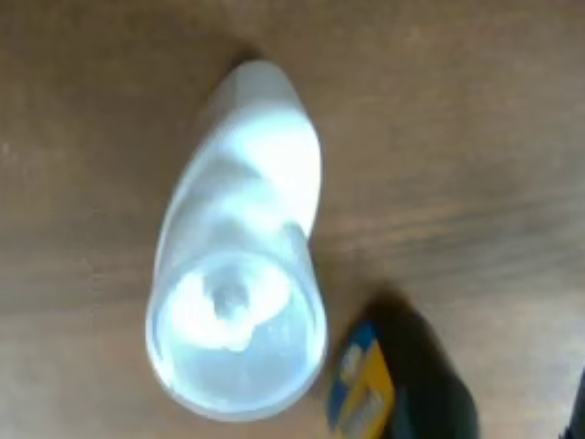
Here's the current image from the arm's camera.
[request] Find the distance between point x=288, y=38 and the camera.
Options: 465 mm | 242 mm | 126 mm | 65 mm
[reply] 242 mm
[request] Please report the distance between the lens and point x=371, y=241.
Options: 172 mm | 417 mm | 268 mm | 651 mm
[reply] 268 mm
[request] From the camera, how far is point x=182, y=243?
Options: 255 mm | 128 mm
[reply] 128 mm
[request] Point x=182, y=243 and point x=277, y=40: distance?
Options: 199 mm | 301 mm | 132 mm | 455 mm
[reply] 132 mm
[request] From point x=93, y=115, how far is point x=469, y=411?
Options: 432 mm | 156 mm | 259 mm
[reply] 156 mm
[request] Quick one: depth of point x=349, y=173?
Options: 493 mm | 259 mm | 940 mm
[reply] 259 mm
